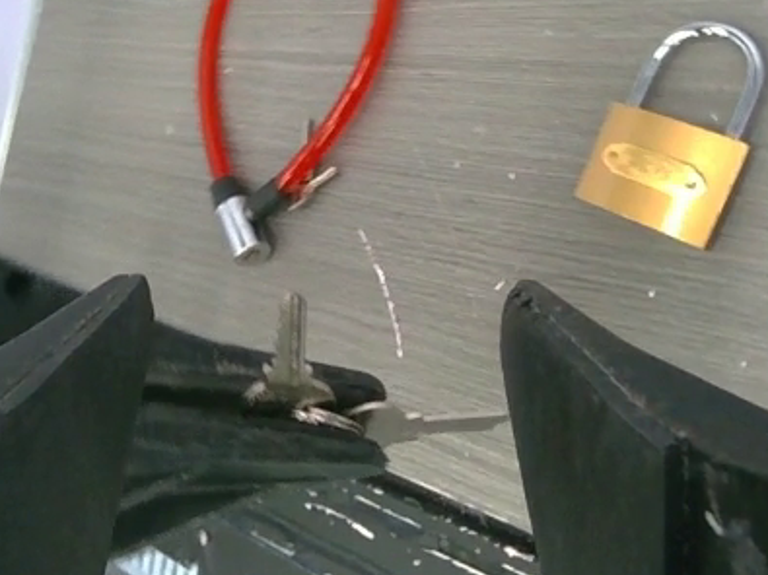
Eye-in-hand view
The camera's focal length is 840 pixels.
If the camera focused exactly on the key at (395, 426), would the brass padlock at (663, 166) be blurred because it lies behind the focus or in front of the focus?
behind the focus

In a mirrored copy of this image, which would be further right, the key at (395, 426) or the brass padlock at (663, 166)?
the key

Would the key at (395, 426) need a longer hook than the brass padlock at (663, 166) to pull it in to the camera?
no

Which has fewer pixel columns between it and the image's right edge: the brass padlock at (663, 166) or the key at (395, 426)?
the brass padlock

